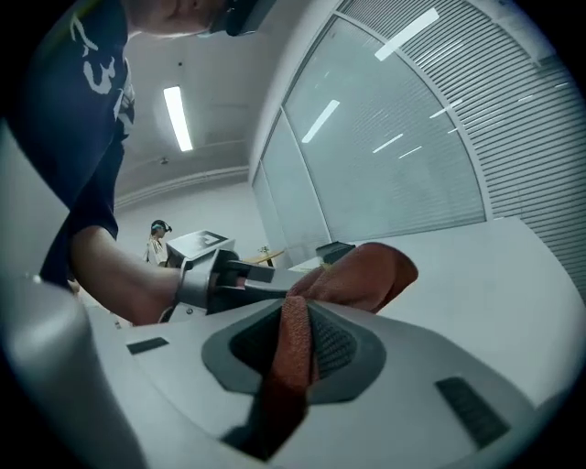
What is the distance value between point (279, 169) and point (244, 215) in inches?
67.84

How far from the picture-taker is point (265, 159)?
80.77 inches

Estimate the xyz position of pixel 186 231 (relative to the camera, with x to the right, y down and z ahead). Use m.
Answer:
(-2.411, -0.064, 2.555)

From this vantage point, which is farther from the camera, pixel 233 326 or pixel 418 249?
pixel 418 249

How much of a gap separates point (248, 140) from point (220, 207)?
1570mm

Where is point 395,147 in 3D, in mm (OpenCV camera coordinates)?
(505, -452, 563)

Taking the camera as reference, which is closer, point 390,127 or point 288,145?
point 390,127

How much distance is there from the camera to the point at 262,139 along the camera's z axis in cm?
184.0

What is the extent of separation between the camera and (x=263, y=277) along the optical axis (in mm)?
123

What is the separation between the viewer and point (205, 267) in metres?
0.11

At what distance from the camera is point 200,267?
10.7 cm

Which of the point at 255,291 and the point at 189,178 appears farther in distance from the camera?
the point at 189,178

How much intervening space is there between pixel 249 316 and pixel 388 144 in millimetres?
896

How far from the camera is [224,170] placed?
2597mm

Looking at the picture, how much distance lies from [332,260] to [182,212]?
11.268 feet

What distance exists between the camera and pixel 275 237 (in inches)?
104.04

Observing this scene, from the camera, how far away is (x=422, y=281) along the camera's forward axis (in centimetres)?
25.1

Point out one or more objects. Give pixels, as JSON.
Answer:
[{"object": "rust-brown cloth", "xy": [363, 272]}]
